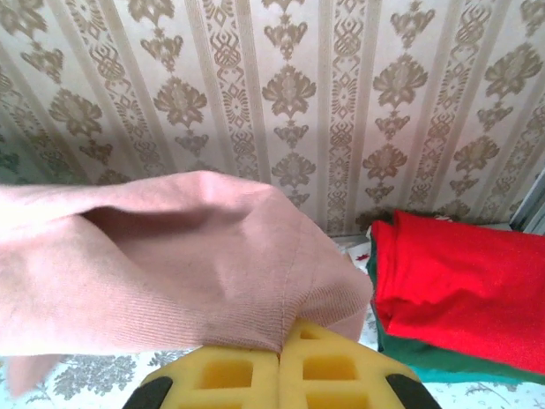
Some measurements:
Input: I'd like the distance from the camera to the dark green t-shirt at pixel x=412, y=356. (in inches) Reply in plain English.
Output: In this image, the depth of the dark green t-shirt at pixel x=412, y=356 is roughly 16.8 in.
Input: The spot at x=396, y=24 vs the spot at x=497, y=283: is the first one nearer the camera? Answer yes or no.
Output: Yes
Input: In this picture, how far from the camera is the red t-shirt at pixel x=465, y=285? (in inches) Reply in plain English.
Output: The estimated depth of the red t-shirt at pixel x=465, y=285 from the camera is 18.1 in.
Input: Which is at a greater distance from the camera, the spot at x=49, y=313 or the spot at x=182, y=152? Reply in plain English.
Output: Depth comparison of the spot at x=49, y=313 and the spot at x=182, y=152: the farther is the spot at x=182, y=152.
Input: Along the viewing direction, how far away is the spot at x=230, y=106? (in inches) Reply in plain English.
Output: The z-distance from the camera to the spot at x=230, y=106 is 17.8 in.
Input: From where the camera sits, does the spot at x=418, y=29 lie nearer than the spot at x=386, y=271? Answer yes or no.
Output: Yes
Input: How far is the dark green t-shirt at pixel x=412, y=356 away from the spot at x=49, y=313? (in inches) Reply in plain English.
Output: As the crow flies, the dark green t-shirt at pixel x=412, y=356 to the spot at x=49, y=313 is 17.1 in.
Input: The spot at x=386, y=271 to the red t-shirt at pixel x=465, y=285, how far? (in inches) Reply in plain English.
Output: The spot at x=386, y=271 and the red t-shirt at pixel x=465, y=285 are 4.0 in apart.
